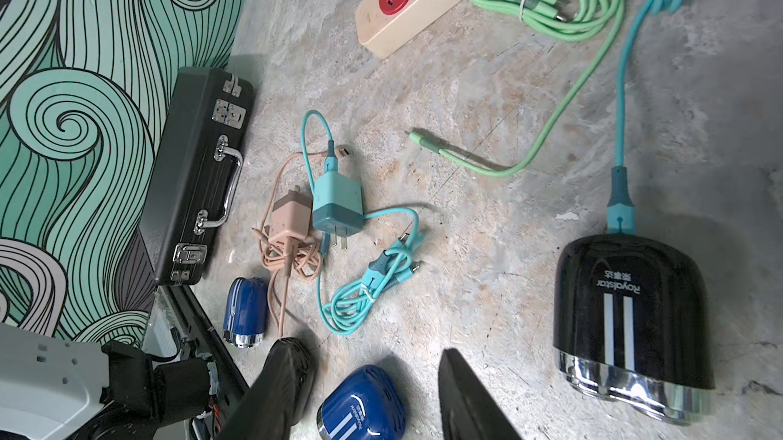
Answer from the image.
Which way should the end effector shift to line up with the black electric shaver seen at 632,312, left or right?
Right
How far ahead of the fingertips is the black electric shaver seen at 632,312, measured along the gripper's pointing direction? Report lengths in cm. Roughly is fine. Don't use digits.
Four centimetres
